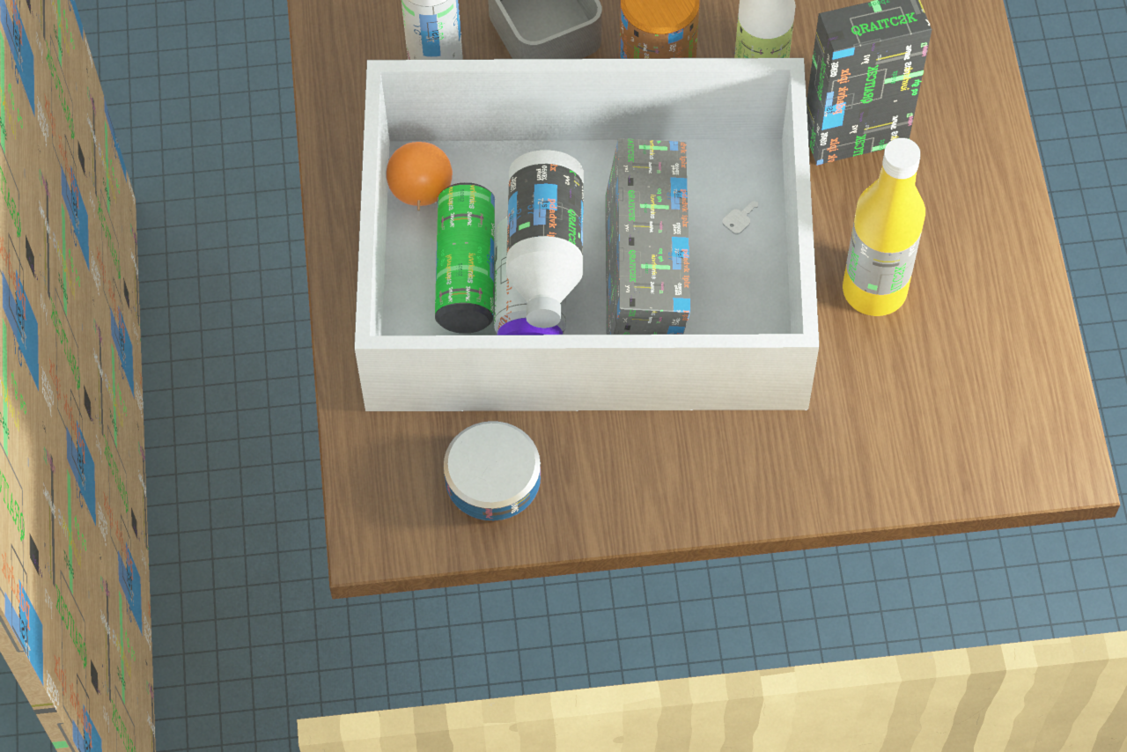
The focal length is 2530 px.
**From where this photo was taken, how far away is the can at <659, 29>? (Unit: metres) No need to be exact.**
2.3 metres.

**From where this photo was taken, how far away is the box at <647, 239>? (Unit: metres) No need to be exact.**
2.2 metres.

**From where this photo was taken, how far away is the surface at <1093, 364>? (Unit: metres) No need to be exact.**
3.3 metres.

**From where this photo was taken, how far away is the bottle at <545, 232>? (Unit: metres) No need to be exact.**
2.2 metres.

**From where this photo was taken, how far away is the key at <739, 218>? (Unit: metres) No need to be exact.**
2.4 metres.

